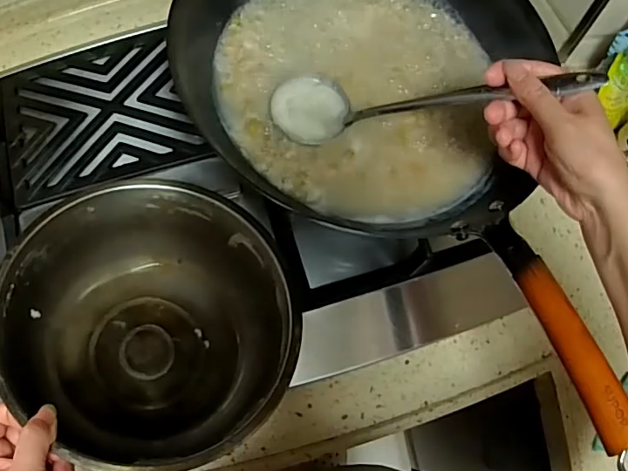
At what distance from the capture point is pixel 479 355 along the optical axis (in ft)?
1.75

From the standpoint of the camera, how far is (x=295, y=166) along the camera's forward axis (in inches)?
17.15

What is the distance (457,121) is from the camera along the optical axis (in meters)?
0.47

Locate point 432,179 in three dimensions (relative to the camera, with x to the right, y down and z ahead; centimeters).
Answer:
(10.3, -4.7, 45.2)

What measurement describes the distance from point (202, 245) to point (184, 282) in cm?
3.8

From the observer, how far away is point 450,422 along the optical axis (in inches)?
46.24

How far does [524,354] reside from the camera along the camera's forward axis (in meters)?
0.54

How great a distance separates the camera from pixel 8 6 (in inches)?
21.63

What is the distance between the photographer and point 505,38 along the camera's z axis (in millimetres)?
446

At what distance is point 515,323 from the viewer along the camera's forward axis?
54.6 centimetres

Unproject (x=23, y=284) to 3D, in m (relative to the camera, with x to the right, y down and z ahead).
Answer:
(-0.231, 0.040, 0.385)

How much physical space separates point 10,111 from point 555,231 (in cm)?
64.9

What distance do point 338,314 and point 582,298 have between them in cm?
156.3

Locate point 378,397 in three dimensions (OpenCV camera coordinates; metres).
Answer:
(0.068, 0.156, 0.508)

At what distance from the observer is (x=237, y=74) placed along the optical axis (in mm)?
460
